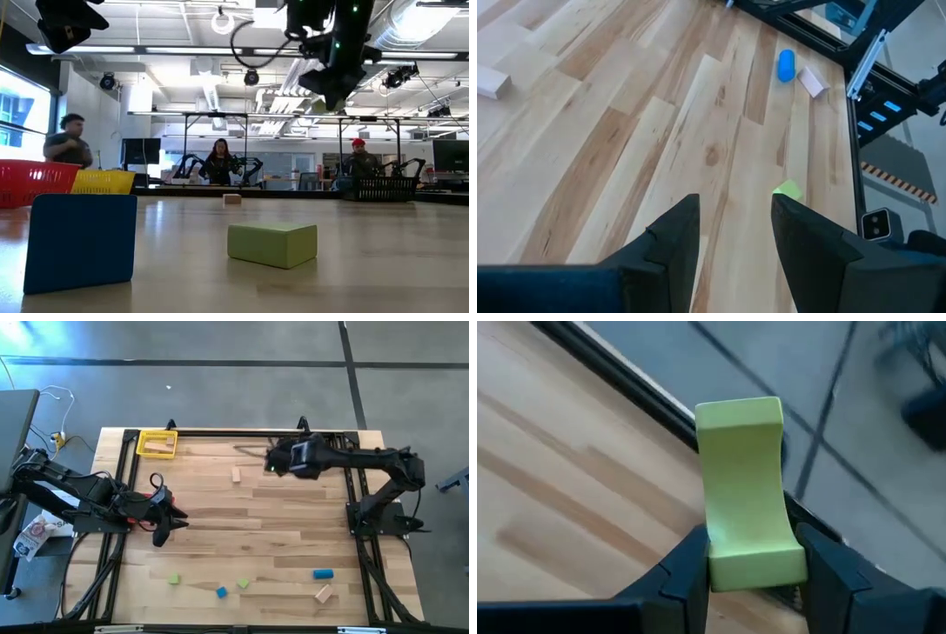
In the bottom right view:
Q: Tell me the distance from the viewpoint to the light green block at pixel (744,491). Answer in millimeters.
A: Approximately 107 mm
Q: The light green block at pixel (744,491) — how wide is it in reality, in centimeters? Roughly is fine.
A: Approximately 3 cm
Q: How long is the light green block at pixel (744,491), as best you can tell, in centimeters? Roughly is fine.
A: Approximately 6 cm
